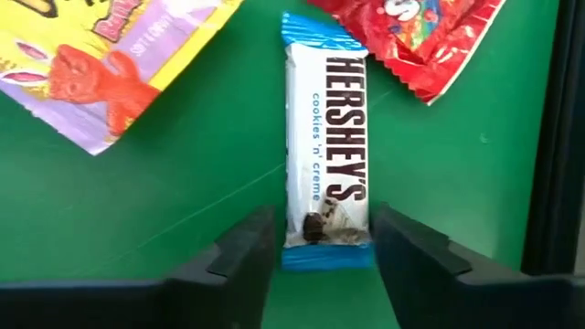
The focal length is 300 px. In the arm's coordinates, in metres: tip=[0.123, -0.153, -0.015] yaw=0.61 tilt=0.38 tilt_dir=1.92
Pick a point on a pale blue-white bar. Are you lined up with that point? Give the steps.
Pale blue-white bar: pixel (326, 137)
Going straight down, the gripper lands at: (325, 214)
Gap right in the picture ~ -0.002 m
Gap up in the picture ~ 0.027 m
Picture right, in the arm's axes = (cos(yaw), sin(yaw)) = (cos(0.61), sin(0.61)) = (0.820, 0.573)
Picture up, in the arm's axes = (-sin(yaw), cos(yaw)) = (-0.573, 0.820)
Move = gap right * picture right + gap up * picture up = -0.002 * (0.820, 0.573) + 0.027 * (-0.573, 0.820) = (-0.017, 0.021) m
Goal = tip + move = (0.123, -0.153) + (-0.017, 0.021) = (0.106, -0.132) m
Length of the move = sqrt((-0.017)**2 + 0.021**2) = 0.027 m
Lined up (within 0.02 m)? 0.027 >= 0.02, so no
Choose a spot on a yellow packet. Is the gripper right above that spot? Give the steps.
Yellow packet: pixel (101, 63)
Going straight down, the gripper lands at: (325, 214)
Gap right in the picture ~ -0.066 m
Gap up in the picture ~ 0.045 m
Picture right, in the arm's axes = (cos(yaw), sin(yaw)) = (cos(0.61), sin(0.61)) = (0.820, 0.573)
Picture up, in the arm's axes = (-sin(yaw), cos(yaw)) = (-0.573, 0.820)
Move = gap right * picture right + gap up * picture up = -0.066 * (0.820, 0.573) + 0.045 * (-0.573, 0.820) = (-0.080, -0.001) m
Goal = tip + move = (0.123, -0.153) + (-0.080, -0.001) = (0.043, -0.154) m
Length of the move = sqrt((-0.080)**2 + (-0.001)**2) = 0.080 m
Lined up (within 0.02 m)? 0.080 >= 0.02, so no
